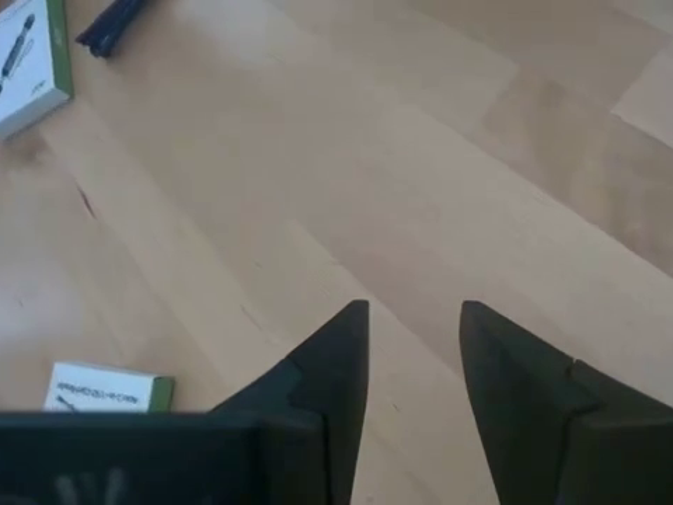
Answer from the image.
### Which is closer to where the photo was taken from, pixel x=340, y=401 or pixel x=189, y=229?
I'd say pixel x=340, y=401.

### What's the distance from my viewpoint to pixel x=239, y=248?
27.9 cm.

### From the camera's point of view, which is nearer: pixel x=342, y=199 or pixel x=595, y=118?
Pixel x=595, y=118 is in front.

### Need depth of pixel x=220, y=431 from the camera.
Roughly 3.6 cm.

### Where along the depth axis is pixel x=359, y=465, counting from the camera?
Roughly 21.9 cm.

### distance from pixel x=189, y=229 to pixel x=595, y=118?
About 24.0 cm apart.

